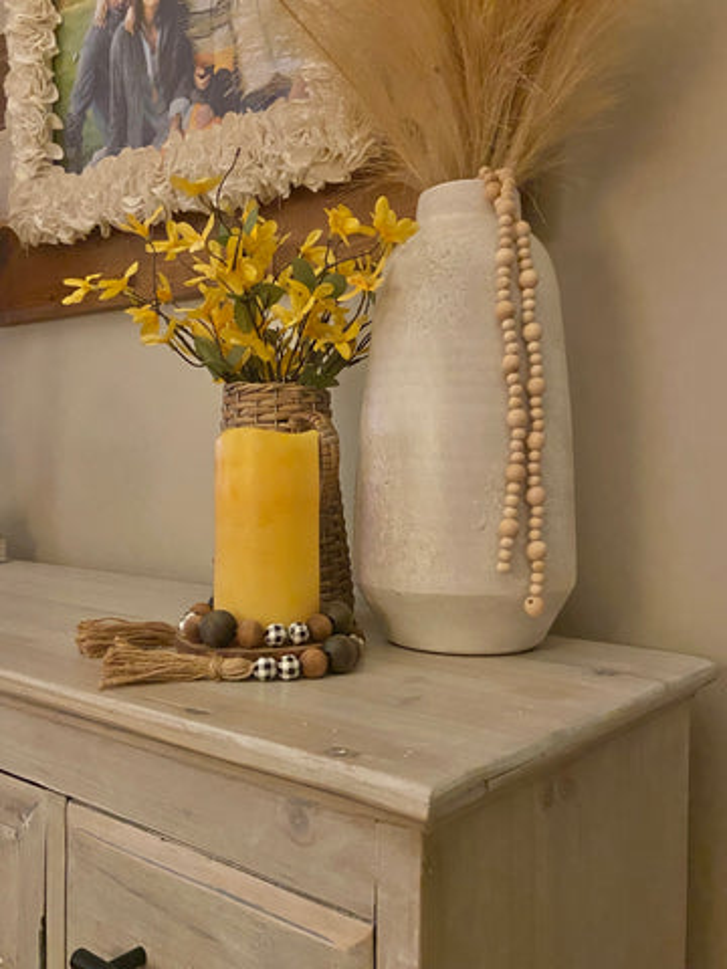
| estimated depth of the jute tassel seen at (166, 667) (inches) | 39 |
| estimated depth of the wicker vase sleeve (inches) | 45 |
| estimated depth of the yellow flower spray (inches) | 44 |
| estimated depth of the white ceramic vase (inches) | 42 |
| estimated depth of the yellow pillar candle (inches) | 42 |
